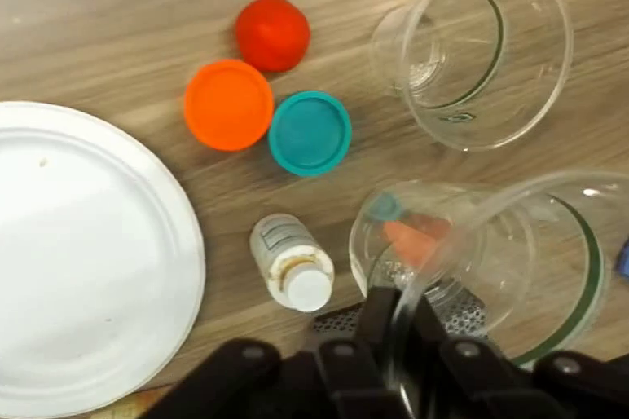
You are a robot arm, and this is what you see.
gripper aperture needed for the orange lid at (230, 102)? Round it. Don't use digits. five centimetres
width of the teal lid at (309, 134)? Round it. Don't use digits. five centimetres
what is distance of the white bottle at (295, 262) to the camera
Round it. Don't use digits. thirty-five centimetres
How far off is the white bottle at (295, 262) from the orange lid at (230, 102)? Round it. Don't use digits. ten centimetres
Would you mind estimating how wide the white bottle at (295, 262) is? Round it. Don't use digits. four centimetres
